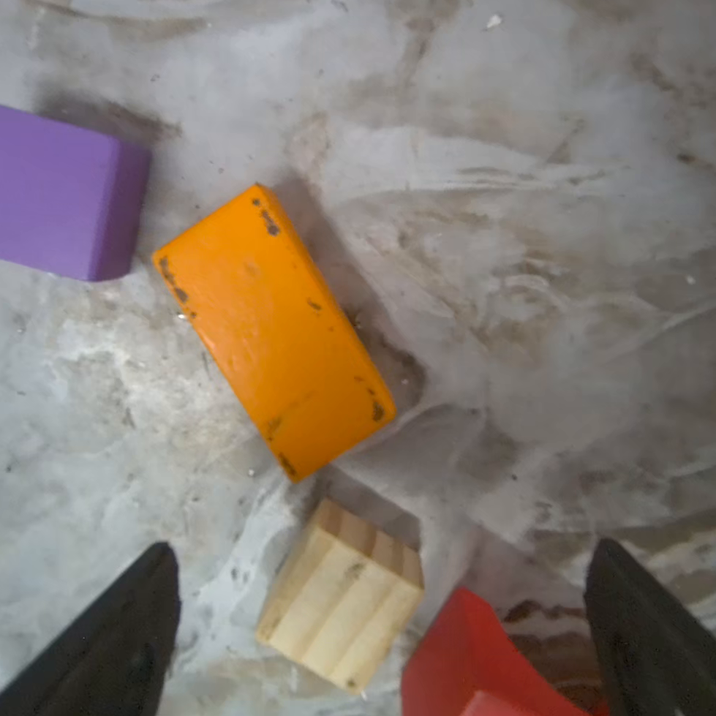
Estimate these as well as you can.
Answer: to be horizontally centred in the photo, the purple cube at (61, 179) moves right.
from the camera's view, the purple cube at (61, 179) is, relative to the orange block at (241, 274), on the left.
